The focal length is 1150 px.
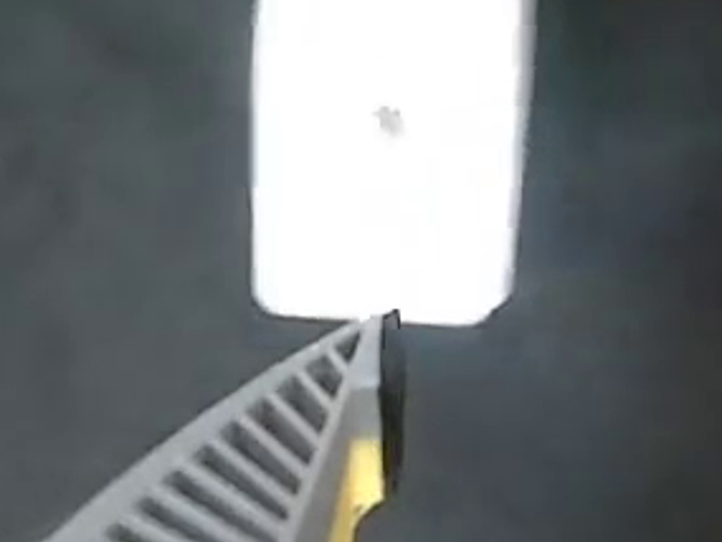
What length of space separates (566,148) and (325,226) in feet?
0.120

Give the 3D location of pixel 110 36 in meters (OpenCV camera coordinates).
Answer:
(-0.034, -0.031, 0.156)

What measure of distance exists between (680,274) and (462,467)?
0.042 m

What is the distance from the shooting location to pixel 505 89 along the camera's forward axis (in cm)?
12.6

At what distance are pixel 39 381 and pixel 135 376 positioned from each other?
0.048 feet

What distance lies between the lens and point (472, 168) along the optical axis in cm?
12.9

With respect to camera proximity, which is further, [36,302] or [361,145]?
[36,302]

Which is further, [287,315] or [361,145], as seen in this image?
[287,315]

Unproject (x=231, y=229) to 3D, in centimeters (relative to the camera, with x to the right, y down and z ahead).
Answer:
(-1.8, -0.6, 16.2)

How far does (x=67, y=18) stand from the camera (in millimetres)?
156

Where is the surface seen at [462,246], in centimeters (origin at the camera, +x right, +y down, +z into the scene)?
(1.2, -0.3, 13.1)

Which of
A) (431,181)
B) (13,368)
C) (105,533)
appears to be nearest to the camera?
(105,533)

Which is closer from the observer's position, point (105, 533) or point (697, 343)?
point (105, 533)

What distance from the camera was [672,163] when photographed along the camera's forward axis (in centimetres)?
14.8

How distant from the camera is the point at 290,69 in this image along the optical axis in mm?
130

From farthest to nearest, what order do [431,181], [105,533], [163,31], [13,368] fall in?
[13,368], [163,31], [431,181], [105,533]

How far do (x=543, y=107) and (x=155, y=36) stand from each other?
0.172 feet

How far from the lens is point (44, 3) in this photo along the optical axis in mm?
156

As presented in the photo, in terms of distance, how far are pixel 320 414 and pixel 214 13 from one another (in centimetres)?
6.4

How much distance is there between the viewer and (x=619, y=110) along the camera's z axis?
147 mm

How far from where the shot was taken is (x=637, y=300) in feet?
0.510

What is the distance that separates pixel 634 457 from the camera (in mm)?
164
